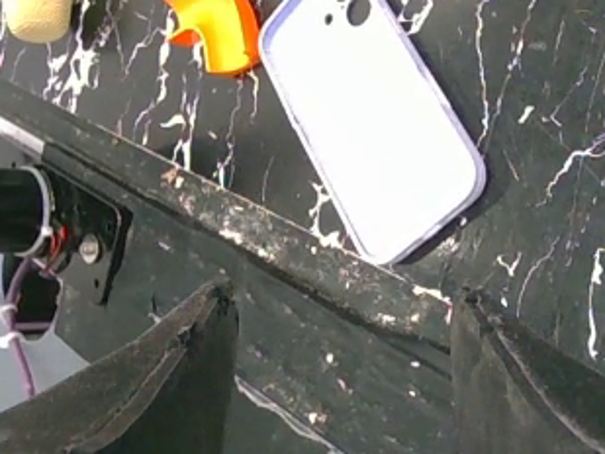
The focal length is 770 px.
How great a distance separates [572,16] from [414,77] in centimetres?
7.9

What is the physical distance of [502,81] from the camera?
0.327m

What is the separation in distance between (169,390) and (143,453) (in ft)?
0.041

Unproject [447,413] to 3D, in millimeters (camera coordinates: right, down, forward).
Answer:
(66, 85, 349)

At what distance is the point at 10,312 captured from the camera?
608mm

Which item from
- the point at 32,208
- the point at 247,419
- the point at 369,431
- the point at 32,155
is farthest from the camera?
the point at 32,155

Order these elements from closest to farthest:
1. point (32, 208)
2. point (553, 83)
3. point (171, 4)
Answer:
point (553, 83), point (171, 4), point (32, 208)

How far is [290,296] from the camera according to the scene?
419mm

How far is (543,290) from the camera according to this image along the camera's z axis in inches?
12.37

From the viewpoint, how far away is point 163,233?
0.496m

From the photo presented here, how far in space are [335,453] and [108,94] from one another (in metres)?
0.290

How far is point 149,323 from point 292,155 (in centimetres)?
16.1

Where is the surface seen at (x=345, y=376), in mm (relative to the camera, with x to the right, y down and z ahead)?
(22, 75, 390)

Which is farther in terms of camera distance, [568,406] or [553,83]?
[553,83]

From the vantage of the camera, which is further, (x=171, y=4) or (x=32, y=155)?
(x=32, y=155)

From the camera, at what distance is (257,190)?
43.1 cm

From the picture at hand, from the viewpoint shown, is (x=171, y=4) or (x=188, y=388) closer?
(x=188, y=388)

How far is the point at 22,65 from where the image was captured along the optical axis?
612mm

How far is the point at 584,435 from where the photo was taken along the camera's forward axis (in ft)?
0.246

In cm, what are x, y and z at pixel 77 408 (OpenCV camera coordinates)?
(-2.5, 2.0, 8.8)

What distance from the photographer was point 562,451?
7.1cm

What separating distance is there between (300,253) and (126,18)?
0.220 m
